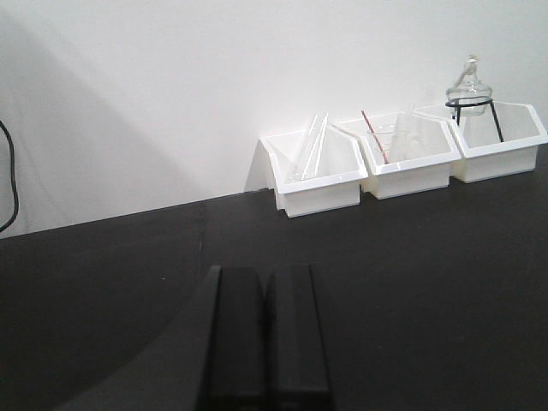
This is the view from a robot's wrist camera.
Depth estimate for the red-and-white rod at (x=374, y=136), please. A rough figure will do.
878 mm
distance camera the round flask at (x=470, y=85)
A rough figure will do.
753 mm
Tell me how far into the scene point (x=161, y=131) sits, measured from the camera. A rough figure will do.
849 mm
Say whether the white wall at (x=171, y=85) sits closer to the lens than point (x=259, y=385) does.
No
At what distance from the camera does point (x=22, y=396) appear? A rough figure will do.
397 mm
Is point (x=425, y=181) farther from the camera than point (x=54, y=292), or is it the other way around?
Point (x=425, y=181)
